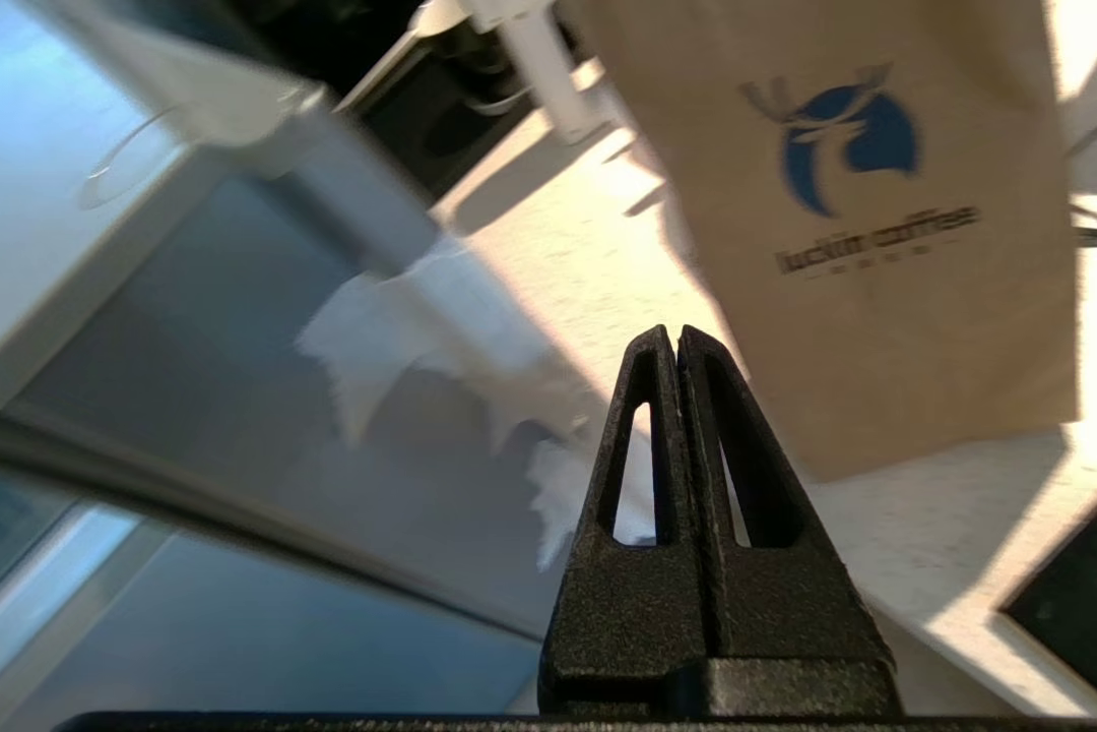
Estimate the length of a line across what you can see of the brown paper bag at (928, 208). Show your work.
True size ~ 12.8 cm
Edge pixels: (695, 241), (1065, 190)
Size in pixels = sqrt((1065 - 695)**2 + (241 - 190)**2) = 373 px
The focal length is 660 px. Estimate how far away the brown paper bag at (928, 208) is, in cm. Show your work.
Distance = focal length * true size / size in pixels = 660 * 12.8 / 373 = 22.6 cm
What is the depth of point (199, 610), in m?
0.721
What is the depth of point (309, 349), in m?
0.109
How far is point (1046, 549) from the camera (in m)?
0.294
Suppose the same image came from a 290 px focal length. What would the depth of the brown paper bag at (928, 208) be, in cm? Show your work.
Distance = focal length * true size / size in pixels = 290 * 12.8 / 373 = 10.0 cm
